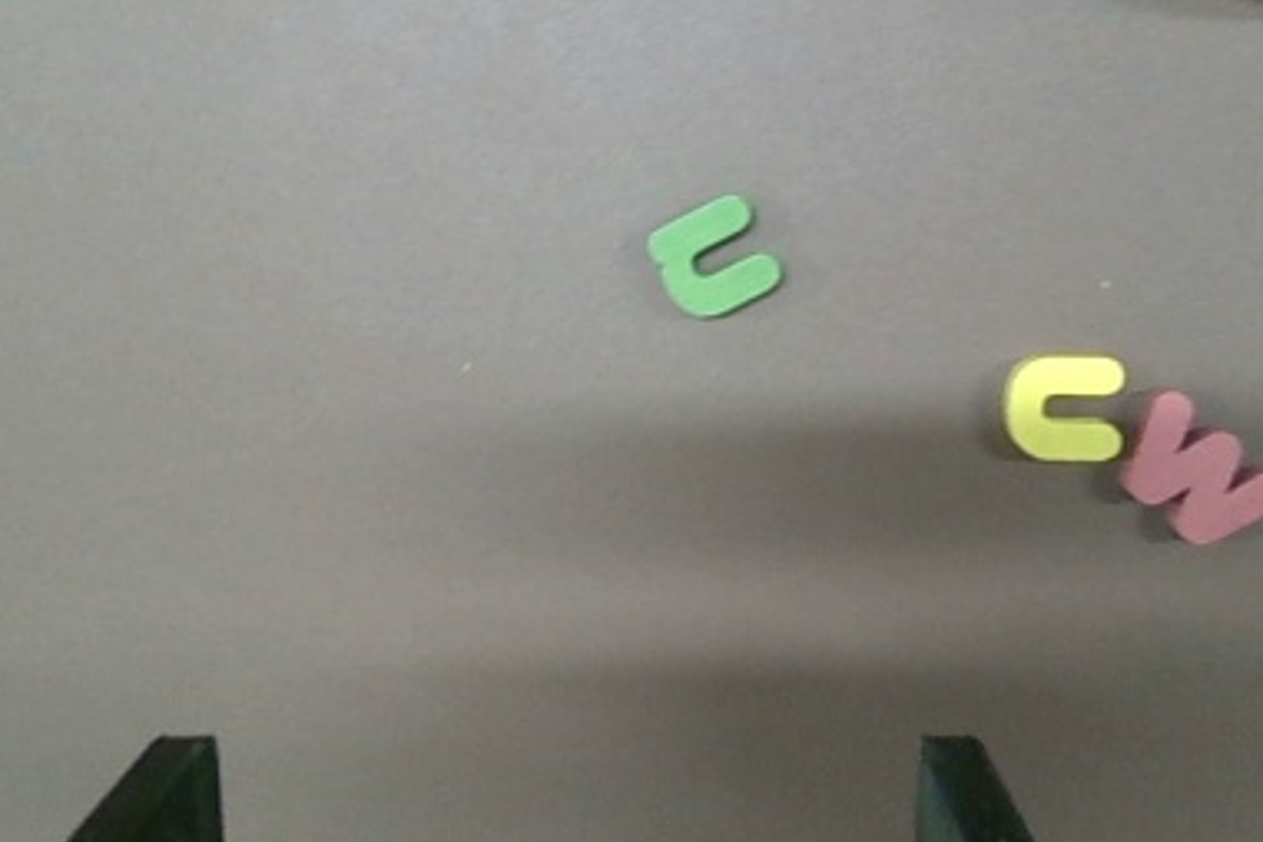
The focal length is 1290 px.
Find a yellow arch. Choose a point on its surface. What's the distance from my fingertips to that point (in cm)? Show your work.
Where the fingertips would meet: at (569, 772), depth: about 16.4 cm
Yellow arch: at (1032, 409), depth: about 28.0 cm
Ahead = object depth - fingertip depth = 28.0 - 16.4 = 11.6 cm
Right of the fingertips: about 9.4 cm
Down from the fingertips: about -3.5 cm
Total distance = sqrt(ahead^2 + right^2 + down^2) = sqrt(11.6^2 + 9.4^2 + (-3.5)^2) = 15.3 cm
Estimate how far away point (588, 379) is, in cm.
29.5
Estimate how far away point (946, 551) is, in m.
0.291
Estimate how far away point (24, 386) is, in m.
0.306
